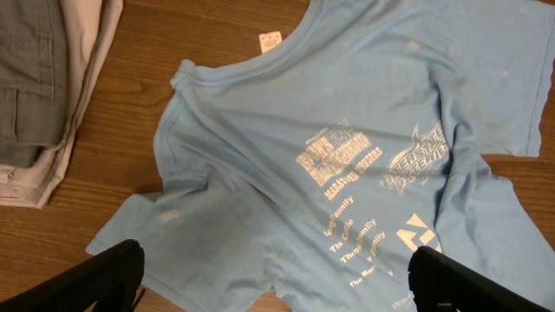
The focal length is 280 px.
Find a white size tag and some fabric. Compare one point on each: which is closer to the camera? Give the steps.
White size tag: at (270, 39), depth ≈ 33.4 cm
Fabric: at (28, 185), depth ≈ 27.2 cm
Compare the depths: 27.2 < 33.4
Closer to the camera: fabric
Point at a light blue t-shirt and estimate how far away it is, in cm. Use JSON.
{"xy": [323, 139], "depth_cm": 34.4}
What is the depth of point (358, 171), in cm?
35.0
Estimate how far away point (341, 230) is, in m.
0.350
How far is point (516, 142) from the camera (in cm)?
37.2
